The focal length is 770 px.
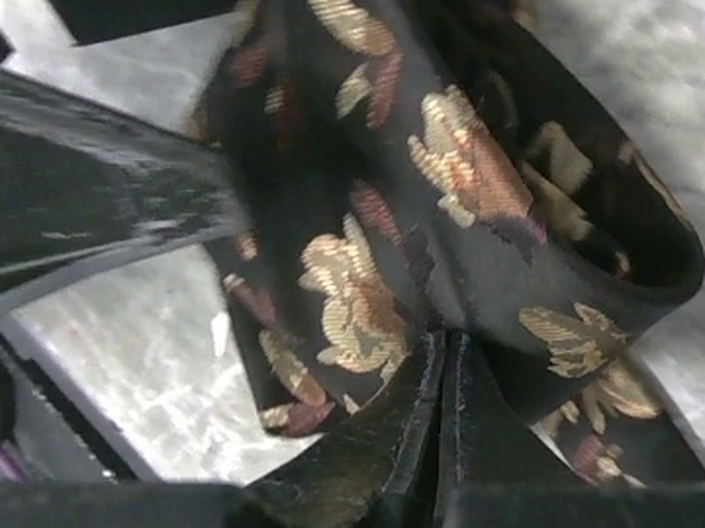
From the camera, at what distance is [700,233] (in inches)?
5.70

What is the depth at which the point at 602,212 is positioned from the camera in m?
0.125

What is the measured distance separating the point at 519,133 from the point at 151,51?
0.168 metres

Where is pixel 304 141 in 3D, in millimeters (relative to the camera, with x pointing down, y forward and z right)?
(-23, 144, -8)

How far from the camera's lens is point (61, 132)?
0.116 meters

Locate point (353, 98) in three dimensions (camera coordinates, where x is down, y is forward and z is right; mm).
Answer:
(-28, 132, 0)

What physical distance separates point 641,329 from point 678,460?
5.8 centimetres

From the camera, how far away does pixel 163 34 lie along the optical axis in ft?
0.822

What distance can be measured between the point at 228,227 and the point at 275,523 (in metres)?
0.090

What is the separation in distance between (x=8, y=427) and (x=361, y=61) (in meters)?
0.418

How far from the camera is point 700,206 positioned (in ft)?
0.469

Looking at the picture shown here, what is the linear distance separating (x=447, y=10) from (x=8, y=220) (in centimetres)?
7.8

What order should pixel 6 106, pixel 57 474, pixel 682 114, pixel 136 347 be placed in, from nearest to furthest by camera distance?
1. pixel 6 106
2. pixel 682 114
3. pixel 136 347
4. pixel 57 474

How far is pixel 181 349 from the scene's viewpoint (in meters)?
0.313

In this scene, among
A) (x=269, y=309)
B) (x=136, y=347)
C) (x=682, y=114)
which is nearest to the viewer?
(x=682, y=114)

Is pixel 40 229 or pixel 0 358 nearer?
pixel 40 229

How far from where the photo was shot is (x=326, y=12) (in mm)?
133

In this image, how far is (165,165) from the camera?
0.389ft

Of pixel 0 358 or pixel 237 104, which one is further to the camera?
pixel 0 358

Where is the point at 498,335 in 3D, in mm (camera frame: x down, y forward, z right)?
(12, 130, 25)

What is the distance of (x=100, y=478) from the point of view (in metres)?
0.416

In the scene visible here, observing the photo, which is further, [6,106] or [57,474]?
[57,474]

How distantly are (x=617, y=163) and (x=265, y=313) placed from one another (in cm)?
7.9
